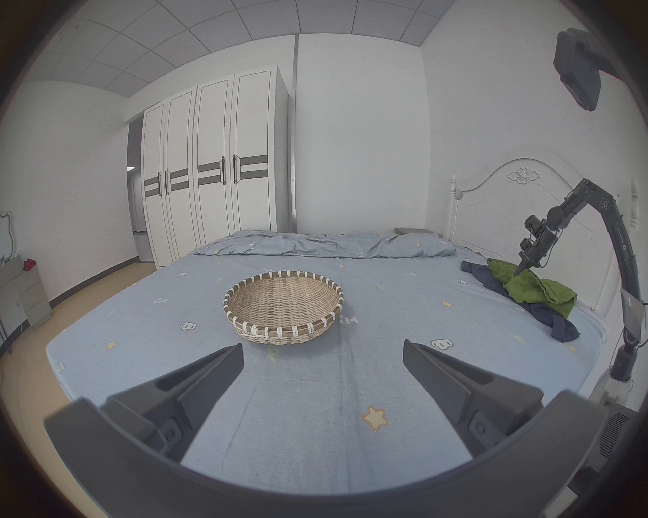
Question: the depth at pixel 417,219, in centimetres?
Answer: It's 190.0 centimetres away.

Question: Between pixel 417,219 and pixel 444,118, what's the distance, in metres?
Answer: Around 1.158 metres.

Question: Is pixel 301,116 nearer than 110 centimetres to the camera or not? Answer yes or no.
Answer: no

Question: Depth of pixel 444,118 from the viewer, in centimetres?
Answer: It's 122.6 centimetres away.

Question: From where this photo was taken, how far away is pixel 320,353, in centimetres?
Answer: Maybe 32.1 centimetres.

